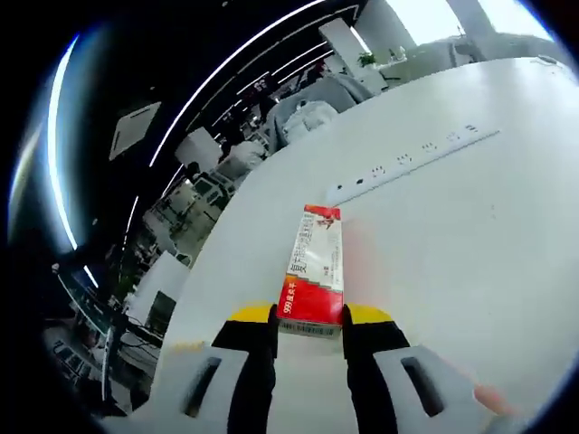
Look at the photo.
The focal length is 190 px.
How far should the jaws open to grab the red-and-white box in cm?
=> 3.8
